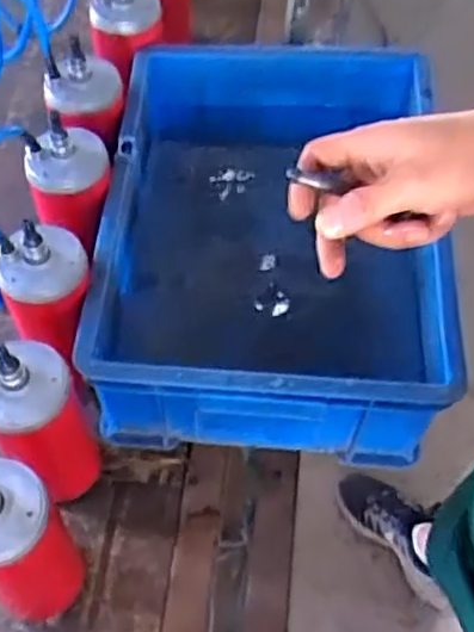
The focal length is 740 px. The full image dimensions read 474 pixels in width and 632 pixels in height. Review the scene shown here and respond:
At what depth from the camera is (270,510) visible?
636 millimetres

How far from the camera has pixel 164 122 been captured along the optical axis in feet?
2.69

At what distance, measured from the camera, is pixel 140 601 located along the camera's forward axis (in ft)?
2.00

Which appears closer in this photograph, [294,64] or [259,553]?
[259,553]

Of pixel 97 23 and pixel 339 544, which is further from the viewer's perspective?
pixel 339 544

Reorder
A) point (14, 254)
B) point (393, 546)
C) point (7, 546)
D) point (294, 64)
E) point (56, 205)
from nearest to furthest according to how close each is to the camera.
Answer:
point (7, 546) < point (14, 254) < point (56, 205) < point (294, 64) < point (393, 546)

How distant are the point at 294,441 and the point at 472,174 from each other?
29.5cm

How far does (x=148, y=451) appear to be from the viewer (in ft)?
2.23

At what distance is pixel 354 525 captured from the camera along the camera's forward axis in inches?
53.97

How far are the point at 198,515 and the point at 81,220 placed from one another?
0.29 metres

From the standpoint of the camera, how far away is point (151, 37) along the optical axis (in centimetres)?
78.6

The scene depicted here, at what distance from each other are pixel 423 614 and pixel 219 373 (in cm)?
94.2

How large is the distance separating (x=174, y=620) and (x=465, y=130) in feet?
1.41

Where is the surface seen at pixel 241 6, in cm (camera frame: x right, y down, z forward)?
(0.3, -43.2, 104.7)

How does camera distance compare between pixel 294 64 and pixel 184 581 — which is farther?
pixel 294 64

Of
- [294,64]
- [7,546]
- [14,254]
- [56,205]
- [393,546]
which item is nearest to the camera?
[7,546]

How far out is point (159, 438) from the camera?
67.7 centimetres

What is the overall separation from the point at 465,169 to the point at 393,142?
4.8 centimetres

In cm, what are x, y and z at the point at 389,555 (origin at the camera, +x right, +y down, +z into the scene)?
(27.8, 44.3, 138.7)

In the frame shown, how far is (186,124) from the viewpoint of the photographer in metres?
0.83

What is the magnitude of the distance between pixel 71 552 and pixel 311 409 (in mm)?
239

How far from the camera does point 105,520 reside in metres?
0.65

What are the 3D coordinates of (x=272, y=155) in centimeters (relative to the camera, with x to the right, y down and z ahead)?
(3.8, -18.3, 85.9)
